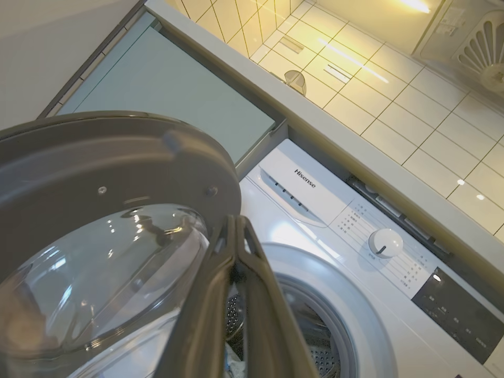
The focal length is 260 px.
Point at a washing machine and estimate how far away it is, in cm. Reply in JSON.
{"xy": [416, 327], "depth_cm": 42.6}
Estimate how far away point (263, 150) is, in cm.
58.3
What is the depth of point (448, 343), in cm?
40.9
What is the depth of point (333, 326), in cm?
47.3
